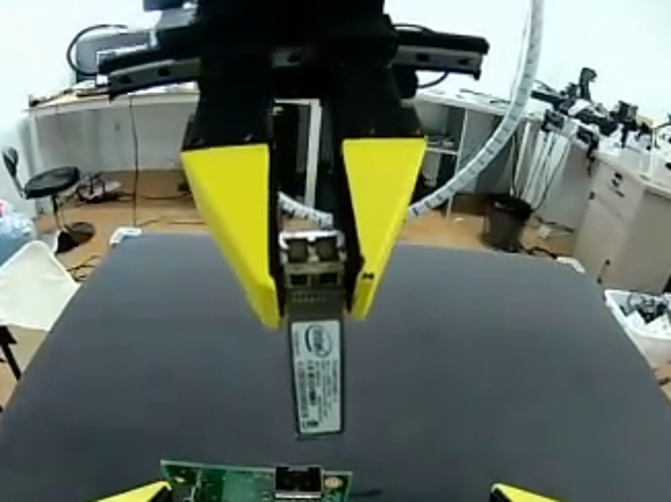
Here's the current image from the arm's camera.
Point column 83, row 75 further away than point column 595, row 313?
yes
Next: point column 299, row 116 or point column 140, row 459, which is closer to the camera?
point column 140, row 459
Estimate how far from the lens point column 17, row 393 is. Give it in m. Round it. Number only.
0.3
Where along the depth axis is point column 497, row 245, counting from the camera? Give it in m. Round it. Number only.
2.3
